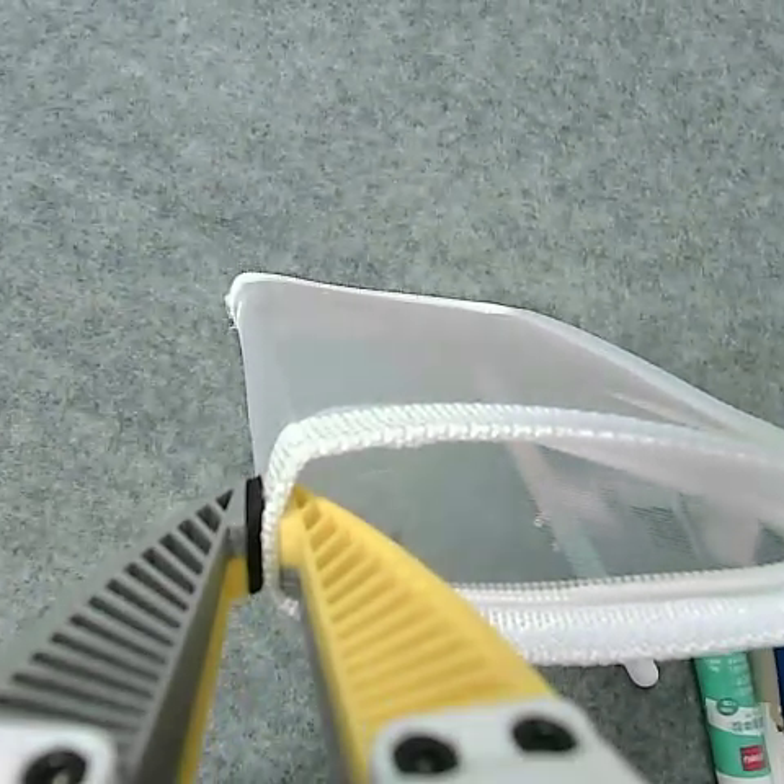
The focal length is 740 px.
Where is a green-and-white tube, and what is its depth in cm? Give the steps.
Location: (730, 722)
Opposite edges: (708, 725), (763, 714)
Span in the image = sqrt((763 - 708)**2 + (725 - 714)**2) = 56 px
Actual span ~ 2.2 cm
Distance from the camera = focal length * actual span / span in the image = 740 * 2.2 / 56 = 29.1 cm
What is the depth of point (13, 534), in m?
0.296
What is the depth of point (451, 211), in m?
0.336
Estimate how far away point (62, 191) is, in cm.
32.1
